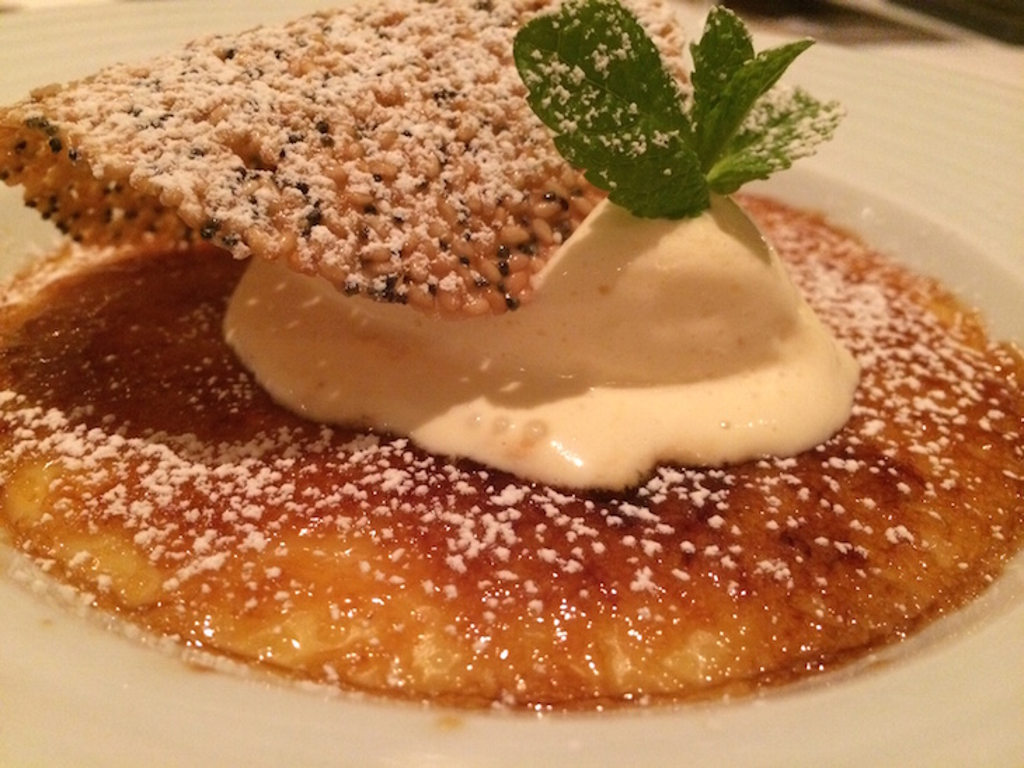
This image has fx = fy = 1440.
- Determine the length of the cream scoop @ column 573, row 355.
- about 7.1 cm
- What distance is there between the cream scoop @ column 573, row 355 and the mint leaf @ column 773, row 138?
- about 3.7 cm
